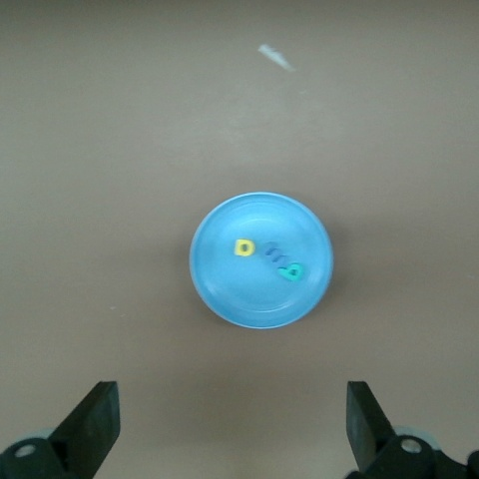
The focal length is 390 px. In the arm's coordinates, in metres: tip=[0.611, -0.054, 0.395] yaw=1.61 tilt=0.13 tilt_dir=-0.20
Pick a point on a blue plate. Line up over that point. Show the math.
Blue plate: at (237, 289)
Going straight down, the gripper lands at: (259, 227)
Offset right in the image: about -0.036 m
Offset up in the image: about -0.091 m
Image right, in the arm's axes = (cos(yaw), sin(yaw)) = (cos(1.61), sin(1.61)) = (-0.039, 0.999)
Image up, in the arm's axes = (-sin(yaw), cos(yaw)) = (-0.999, -0.039)
Move = offset right * image right + offset up * image up = -0.036 * (-0.039, 0.999) + (-0.091) * (-0.999, -0.039) = (0.092, -0.032) m
New position = tip + move = (0.611, -0.054) + (0.092, -0.032) = (0.703, -0.086) m
Length of the move = sqrt(0.092^2 + (-0.032)^2) = 0.097 m
Lined up before moving (within 0.02 m)? 0.097 >= 0.02, so no
